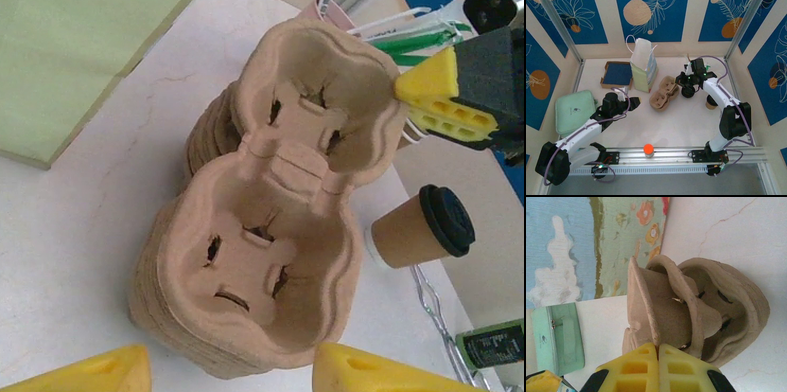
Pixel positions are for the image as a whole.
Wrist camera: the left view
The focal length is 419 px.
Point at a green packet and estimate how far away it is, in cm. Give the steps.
Pixel: (510, 341)
Edge pixels: (504, 323), (513, 362)
Apparent size = sqrt((513 - 504)^2 + (362 - 323)^2) = 40 px
True size ≈ 4.8 cm
Depth = focal length * true size / apparent size = 419 * 4.8 / 40 = 50.3 cm
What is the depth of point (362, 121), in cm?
28.2
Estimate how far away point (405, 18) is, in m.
0.454
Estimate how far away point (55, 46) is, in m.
0.183
